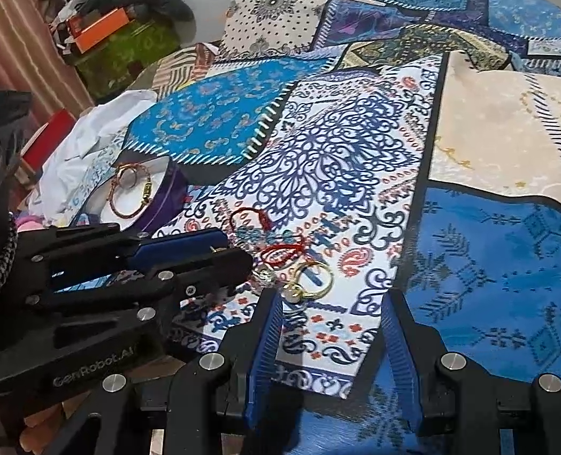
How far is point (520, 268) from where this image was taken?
0.12 meters

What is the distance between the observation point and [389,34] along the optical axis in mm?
416

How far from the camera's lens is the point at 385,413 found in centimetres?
9.0

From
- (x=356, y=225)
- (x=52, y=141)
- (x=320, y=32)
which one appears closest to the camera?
(x=356, y=225)

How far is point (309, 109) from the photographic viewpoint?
0.31m

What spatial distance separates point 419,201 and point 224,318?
11.6 cm

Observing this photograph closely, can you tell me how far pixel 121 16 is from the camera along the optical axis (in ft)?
3.98

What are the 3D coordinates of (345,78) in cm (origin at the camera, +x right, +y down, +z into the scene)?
(6.5, -15.6, 31.7)

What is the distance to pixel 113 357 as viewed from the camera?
9.4cm

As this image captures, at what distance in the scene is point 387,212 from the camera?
16.7 cm

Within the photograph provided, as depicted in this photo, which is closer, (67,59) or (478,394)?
(478,394)

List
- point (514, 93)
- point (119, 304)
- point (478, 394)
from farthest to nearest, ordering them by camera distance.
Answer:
point (514, 93) > point (119, 304) > point (478, 394)

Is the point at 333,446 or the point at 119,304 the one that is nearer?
the point at 333,446

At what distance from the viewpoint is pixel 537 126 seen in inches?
7.72

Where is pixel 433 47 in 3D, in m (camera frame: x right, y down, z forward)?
(0.205, -0.251, 0.372)

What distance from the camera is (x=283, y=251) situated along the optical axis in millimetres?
174

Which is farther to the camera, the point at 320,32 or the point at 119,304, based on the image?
the point at 320,32

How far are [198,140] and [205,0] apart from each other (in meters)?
1.56

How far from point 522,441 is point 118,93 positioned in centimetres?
192.3

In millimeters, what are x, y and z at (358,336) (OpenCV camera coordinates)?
(30, 43, 123)

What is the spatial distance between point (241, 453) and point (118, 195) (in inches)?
10.47

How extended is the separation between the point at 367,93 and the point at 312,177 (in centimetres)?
9.3

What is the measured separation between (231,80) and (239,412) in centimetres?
43.3
